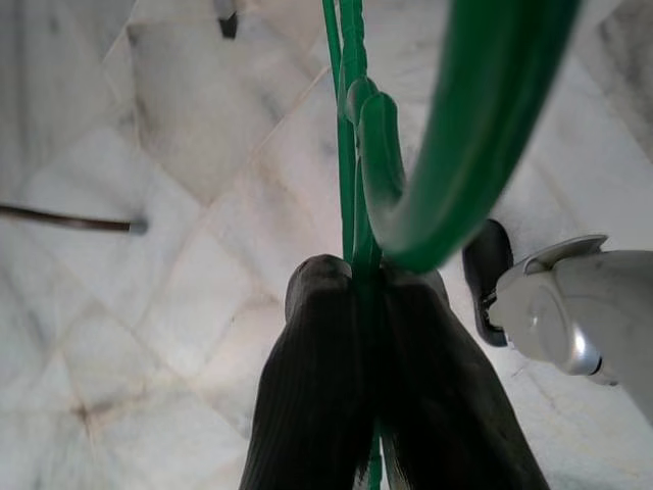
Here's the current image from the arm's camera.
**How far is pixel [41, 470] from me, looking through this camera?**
Around 91.6 cm.

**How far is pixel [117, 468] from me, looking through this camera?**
Around 87.4 cm.

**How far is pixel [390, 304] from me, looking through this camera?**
Around 7.9 cm.

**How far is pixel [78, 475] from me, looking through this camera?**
Around 89.9 cm.

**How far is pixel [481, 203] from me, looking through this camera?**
Around 8.2 cm.

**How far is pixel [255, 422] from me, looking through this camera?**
Around 6.4 cm.

